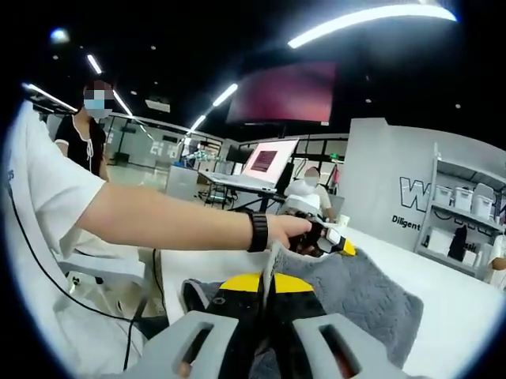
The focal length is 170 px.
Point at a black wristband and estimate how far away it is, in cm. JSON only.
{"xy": [258, 220], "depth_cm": 23.1}
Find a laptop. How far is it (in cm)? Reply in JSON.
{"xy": [264, 167], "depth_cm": 76.5}
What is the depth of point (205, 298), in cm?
13.4
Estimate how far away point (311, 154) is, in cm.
420.2
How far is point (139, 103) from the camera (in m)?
3.667
